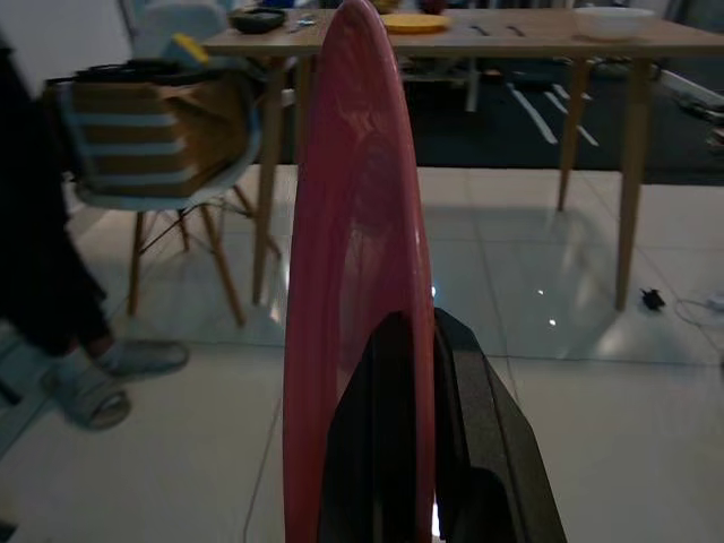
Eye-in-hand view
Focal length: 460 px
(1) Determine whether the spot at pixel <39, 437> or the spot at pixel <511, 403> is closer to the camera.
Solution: the spot at pixel <511, 403>
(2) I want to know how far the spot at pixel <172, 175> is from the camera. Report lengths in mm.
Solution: about 969 mm
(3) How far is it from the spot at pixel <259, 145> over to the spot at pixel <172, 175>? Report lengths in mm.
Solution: about 302 mm
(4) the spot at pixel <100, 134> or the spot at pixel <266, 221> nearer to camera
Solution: the spot at pixel <100, 134>
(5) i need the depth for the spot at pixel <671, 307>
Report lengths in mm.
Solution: about 1270 mm
